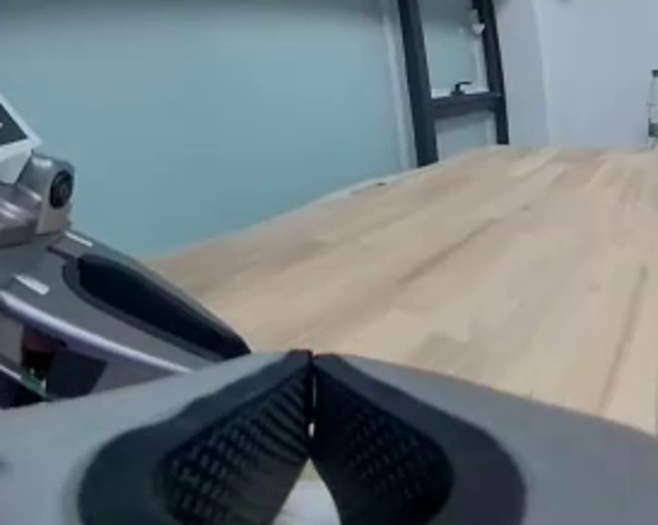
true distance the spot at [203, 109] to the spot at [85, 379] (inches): 41
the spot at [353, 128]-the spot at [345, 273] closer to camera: spot at [345, 273]
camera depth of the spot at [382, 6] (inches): 53
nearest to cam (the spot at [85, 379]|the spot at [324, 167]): spot at [85, 379]
